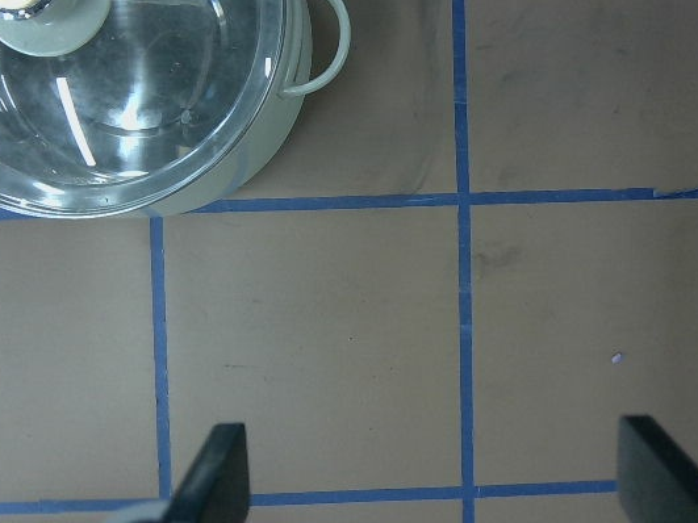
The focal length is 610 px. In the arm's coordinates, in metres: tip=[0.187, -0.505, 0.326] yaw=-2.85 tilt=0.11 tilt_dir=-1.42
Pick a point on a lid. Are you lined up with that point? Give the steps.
Lid: at (100, 128)
Where the gripper would land: (393, 287)
Offset right in the picture ≈ -0.185 m
Offset up in the picture ≈ 0.114 m
Picture right, in the arm's axes = (cos(yaw), sin(yaw)) = (cos(-2.85), sin(-2.85)) = (-0.958, -0.287)
Picture up, in the arm's axes = (-sin(yaw), cos(yaw)) = (0.287, -0.958)
Move = offset right · picture right + offset up · picture up = -0.185 · (-0.958, -0.287) + 0.114 · (0.287, -0.958) = (0.210, -0.056) m
Target = tip + move = (0.187, -0.505) + (0.210, -0.056) = (0.397, -0.561) m
Distance to move = √(0.210² + (-0.056)²) = 0.217 m
Lined up (within 0.02 m)? 0.217 ≥ 0.02, so no
